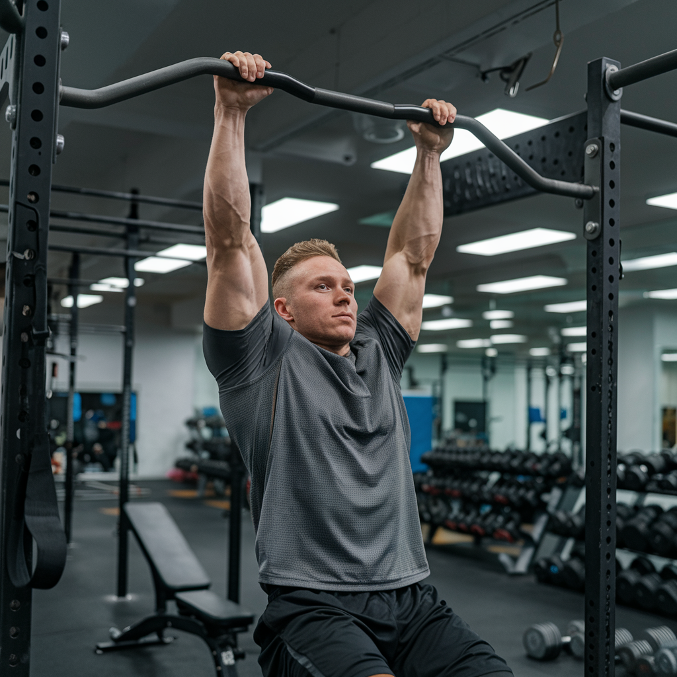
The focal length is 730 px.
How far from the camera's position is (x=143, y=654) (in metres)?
3.58

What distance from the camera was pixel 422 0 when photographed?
126 inches

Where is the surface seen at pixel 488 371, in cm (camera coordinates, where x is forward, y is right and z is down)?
(1281, 264, 59)

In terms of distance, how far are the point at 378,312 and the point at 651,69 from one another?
2.67 ft

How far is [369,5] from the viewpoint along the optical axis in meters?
3.41

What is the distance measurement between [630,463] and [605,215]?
3537 millimetres

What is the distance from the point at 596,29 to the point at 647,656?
283cm

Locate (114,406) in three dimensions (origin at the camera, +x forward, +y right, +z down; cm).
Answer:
(1220, -376, 115)

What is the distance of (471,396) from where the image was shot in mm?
13750

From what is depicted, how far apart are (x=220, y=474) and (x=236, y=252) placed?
28.2ft

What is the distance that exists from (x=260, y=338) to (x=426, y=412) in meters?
5.89

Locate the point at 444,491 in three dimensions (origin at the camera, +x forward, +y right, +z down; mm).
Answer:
(6688, 975, 1406)

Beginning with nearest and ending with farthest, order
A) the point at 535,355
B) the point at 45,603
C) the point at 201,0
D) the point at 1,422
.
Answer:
the point at 1,422
the point at 201,0
the point at 45,603
the point at 535,355

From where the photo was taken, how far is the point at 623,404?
8680 millimetres

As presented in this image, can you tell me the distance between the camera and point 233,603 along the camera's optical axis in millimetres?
3129

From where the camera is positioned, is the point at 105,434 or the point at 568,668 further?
the point at 105,434

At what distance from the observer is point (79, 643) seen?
3.69m

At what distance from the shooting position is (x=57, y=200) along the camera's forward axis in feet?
20.0

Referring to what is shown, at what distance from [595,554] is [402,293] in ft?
2.46

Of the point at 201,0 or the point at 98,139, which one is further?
the point at 98,139

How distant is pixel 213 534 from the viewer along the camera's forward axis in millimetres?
7180

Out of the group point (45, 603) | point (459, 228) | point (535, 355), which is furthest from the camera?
point (535, 355)

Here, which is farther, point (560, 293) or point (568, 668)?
point (560, 293)
